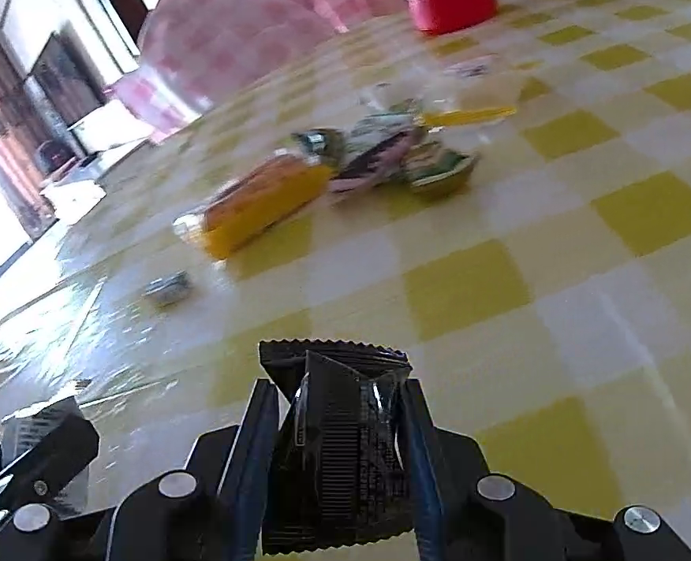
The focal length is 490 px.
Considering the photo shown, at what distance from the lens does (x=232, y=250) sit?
36.8cm

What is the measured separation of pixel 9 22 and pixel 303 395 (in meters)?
5.06

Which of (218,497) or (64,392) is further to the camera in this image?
(64,392)

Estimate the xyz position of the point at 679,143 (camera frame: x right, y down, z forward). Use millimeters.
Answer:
(211, -86, 244)

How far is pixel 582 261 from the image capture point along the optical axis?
21.5 centimetres

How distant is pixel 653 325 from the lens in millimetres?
170

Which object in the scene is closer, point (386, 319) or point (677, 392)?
point (677, 392)

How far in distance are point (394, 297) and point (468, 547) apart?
191 millimetres

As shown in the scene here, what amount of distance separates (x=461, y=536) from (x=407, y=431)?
0.111 feet

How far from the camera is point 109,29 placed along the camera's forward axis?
2.37 m

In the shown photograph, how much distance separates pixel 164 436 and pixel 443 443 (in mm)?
198

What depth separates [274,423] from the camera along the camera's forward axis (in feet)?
0.33

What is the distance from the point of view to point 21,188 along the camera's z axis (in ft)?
14.53

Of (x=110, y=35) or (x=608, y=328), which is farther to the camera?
(x=110, y=35)

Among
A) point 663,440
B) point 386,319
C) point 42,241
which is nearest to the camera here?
point 663,440

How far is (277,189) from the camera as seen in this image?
36.6cm

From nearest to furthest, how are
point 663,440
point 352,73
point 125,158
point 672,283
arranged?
point 663,440 < point 672,283 < point 352,73 < point 125,158

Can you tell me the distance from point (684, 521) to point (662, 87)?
328 mm

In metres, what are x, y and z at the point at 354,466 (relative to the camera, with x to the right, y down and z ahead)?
(0.002, 0.041, 0.101)

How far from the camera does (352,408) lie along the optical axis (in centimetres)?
10.8

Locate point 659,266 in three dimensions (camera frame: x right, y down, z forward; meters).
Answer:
(0.143, -0.006, 0.189)

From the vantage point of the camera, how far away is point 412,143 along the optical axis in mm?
332

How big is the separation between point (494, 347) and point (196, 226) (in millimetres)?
248
